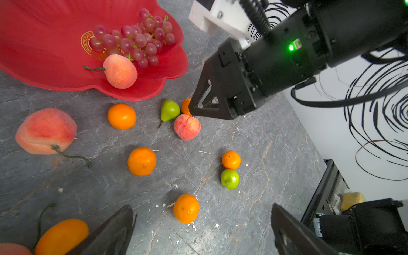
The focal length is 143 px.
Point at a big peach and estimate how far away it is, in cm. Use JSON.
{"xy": [46, 132], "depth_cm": 12.8}
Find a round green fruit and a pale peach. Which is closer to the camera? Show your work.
Round green fruit: at (230, 178), depth: about 23.0 cm
Pale peach: at (120, 71), depth: about 19.1 cm
Compare the depths: 19.1 < 23.0
Closer: pale peach
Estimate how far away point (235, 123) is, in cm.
32.7
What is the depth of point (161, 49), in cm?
25.5
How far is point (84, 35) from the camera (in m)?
0.222
